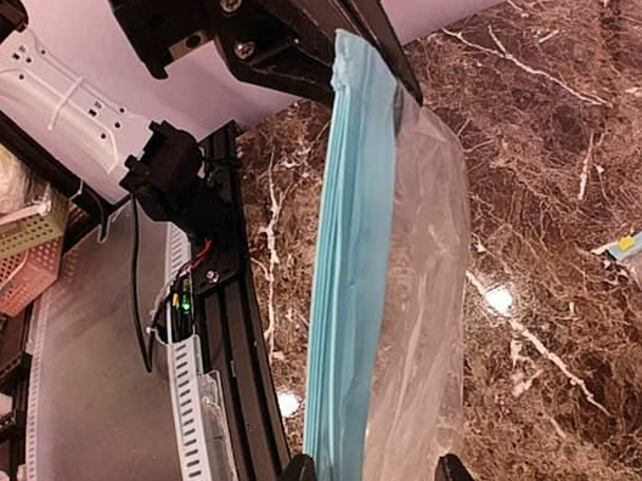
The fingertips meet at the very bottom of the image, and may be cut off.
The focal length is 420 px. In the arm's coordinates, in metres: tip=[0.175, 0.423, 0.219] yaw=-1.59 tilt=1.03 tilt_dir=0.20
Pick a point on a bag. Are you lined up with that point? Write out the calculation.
Bag: pixel (362, 407)
Where the gripper would land if lowered vertically: (478, 479)
Gap right in the picture ~ 0.000 m
Gap up in the picture ~ 0.016 m
Picture right, in the arm's axes = (cos(yaw), sin(yaw)) = (cos(-1.59), sin(-1.59)) = (-0.019, -1.000)
Picture up, in the arm's axes = (-sin(yaw), cos(yaw)) = (1.000, -0.019)
Move = gap right * picture right + gap up * picture up = 0.000 * (-0.019, -1.000) + 0.016 * (1.000, -0.019) = (0.016, 0.000) m
Goal = tip + move = (0.175, 0.423) + (0.016, 0.000) = (0.191, 0.423) m
Distance to move = sqrt(0.016**2 + 0.000**2) = 0.016 m
Lined up (within 0.02 m)? 0.016 < 0.02, so yes
